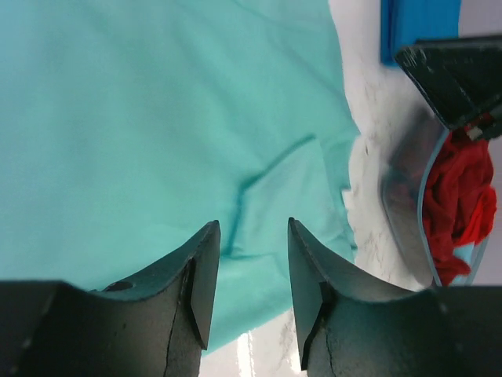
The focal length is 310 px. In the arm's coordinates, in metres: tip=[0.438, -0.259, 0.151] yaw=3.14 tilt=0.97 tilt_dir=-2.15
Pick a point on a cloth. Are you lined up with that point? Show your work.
Cloth: at (147, 110)
Where the gripper would land if lowered vertically: (151, 197)
Gap right in the picture ≈ -0.001 m
Gap up in the picture ≈ 0.071 m
Picture right, in the arm's axes = (cos(yaw), sin(yaw)) = (cos(3.14), sin(3.14)) = (-1.000, 0.002)
Picture up, in the arm's axes = (-sin(yaw), cos(yaw)) = (-0.002, -1.000)
Move = gap right · picture right + gap up · picture up = -0.001 · (-1.000, 0.002) + 0.071 · (-0.002, -1.000) = (0.001, -0.071) m
New position = tip + move = (0.438, -0.259) + (0.001, -0.071) = (0.439, -0.330) m
Distance to move = √(0.001² + (-0.071)²) = 0.071 m
Lined up (within 0.02 m)? 0.071 ≥ 0.02, so no
